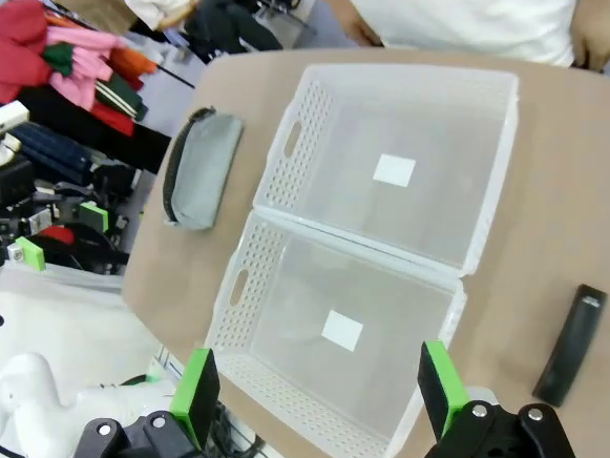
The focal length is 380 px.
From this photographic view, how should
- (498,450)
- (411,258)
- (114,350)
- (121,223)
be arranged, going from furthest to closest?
1. (121,223)
2. (114,350)
3. (411,258)
4. (498,450)

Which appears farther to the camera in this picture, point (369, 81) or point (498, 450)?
point (369, 81)

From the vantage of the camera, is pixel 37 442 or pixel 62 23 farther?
pixel 62 23

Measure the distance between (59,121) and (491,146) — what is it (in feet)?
5.400

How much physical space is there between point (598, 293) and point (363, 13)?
55.8cm

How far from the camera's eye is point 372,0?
53.0 centimetres

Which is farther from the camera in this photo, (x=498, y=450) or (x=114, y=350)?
(x=114, y=350)

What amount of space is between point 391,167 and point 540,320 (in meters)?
0.254

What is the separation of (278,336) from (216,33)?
5.557ft

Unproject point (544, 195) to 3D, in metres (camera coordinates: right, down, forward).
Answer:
(0.250, -0.037, 0.345)

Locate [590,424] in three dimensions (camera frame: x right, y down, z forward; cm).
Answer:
(27.5, 18.6, 25.7)

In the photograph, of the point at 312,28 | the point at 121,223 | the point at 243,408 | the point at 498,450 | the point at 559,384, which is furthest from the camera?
the point at 121,223

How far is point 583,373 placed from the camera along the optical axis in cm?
27.9

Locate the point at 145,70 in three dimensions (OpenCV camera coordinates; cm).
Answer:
(-76.3, -76.0, 161.5)

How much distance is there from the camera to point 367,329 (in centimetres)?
43.3

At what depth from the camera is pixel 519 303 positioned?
1.109 ft

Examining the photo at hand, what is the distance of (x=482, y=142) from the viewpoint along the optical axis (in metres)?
0.398

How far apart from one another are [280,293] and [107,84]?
4.727 feet

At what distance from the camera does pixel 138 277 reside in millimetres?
779

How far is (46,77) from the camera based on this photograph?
121.4cm

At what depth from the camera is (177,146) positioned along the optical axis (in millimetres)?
608

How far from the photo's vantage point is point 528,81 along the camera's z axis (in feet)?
1.236

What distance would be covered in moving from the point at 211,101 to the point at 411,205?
0.523 m
